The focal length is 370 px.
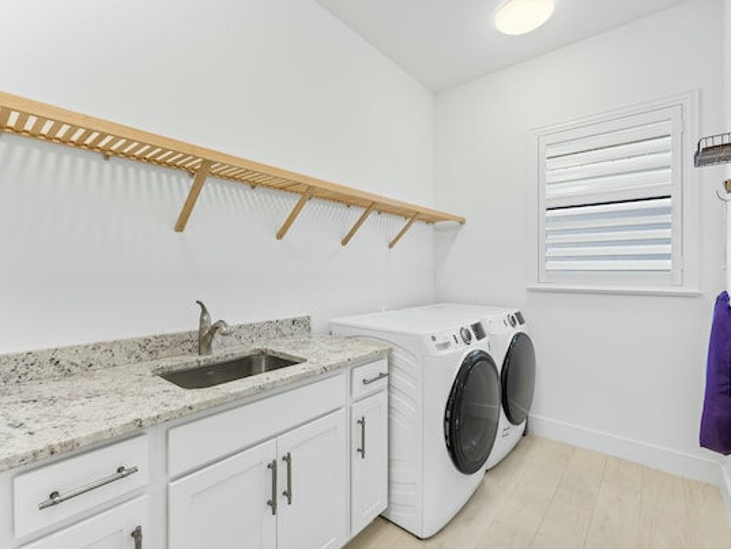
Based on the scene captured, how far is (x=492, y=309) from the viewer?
269 centimetres

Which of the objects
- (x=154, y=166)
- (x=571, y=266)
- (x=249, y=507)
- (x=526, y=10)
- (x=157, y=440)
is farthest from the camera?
(x=571, y=266)

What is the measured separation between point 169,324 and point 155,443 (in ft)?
2.23

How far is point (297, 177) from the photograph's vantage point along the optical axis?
5.63 ft

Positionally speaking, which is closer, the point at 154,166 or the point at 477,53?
the point at 154,166

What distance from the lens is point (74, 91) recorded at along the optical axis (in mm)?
1342

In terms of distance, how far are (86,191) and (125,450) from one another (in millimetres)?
964

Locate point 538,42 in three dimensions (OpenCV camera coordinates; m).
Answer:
(1.20, -1.61, 2.60)

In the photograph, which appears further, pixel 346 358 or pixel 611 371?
pixel 611 371

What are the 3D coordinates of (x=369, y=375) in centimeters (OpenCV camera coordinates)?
(2, 46, 172)

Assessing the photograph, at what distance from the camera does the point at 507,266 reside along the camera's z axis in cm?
290

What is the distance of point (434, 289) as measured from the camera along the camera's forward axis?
10.9 ft

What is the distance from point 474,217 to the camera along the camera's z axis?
10.1 ft

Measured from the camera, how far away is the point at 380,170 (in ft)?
9.06

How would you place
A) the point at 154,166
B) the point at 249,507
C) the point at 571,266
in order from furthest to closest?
1. the point at 571,266
2. the point at 154,166
3. the point at 249,507

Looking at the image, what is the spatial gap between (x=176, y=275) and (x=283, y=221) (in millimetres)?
646

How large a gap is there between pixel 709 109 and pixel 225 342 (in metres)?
2.95

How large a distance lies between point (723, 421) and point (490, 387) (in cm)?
96

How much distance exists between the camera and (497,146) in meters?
2.95

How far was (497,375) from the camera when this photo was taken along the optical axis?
2.12 metres

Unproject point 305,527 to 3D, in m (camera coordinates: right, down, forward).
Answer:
(-0.23, 0.95, 1.42)

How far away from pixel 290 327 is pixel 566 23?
2582mm

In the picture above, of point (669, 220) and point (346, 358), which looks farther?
point (669, 220)
